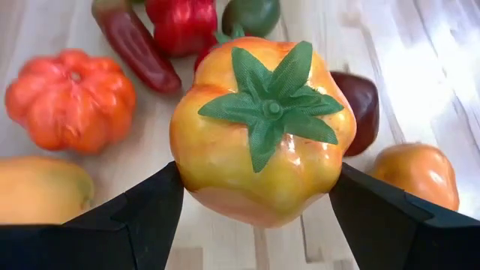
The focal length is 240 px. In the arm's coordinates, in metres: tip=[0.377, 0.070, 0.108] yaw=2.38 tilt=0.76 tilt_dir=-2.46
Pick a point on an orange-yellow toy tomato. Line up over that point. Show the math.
Orange-yellow toy tomato: pixel (258, 135)
Spot straight below the gripper: (262, 174)
Gap right in the image ≈ -0.008 m
Gap up in the image ≈ 0.005 m
Image right, in the arm's axes = (cos(yaw), sin(yaw)) = (cos(2.38), sin(2.38)) = (-0.724, 0.690)
Image up, in the arm's axes = (-sin(yaw), cos(yaw)) = (-0.690, -0.724)
Move = gap right × image right + gap up × image up = -0.008 × (-0.724, 0.690) + 0.005 × (-0.690, -0.724) = (0.002, -0.009) m
New position = tip + move = (0.377, 0.070) + (0.002, -0.009) = (0.379, 0.061) m
Distance to move = √(0.002² + (-0.009)²) = 0.009 m
Already lined up (within 0.02 m)? 0.009 < 0.02, so yes
